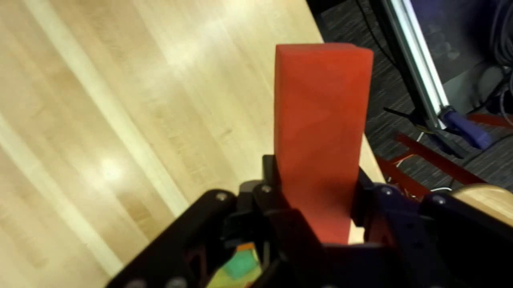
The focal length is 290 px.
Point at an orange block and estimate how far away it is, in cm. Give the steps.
Position in the image: (323, 71)
Opposite edges: (274, 138), (360, 145)
Span in the image = sqrt((360 - 274)**2 + (145 - 138)**2) = 86 px
Actual span ~ 3.9 cm
Distance = focal length * actual span / span in the image = 290 * 3.9 / 86 = 13.2 cm
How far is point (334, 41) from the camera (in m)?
1.323
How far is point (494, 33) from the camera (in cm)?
47.0
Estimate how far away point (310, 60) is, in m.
0.118
